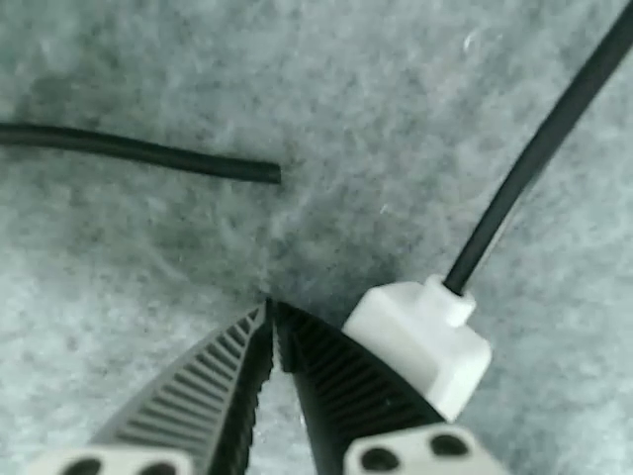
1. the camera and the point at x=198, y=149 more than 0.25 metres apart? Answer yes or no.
no
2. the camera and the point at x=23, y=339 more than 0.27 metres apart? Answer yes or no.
no
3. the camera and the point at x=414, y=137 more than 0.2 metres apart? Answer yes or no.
no
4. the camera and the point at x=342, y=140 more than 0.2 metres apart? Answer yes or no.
no
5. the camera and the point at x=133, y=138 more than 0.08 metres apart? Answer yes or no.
yes
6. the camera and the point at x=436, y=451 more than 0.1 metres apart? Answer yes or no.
no
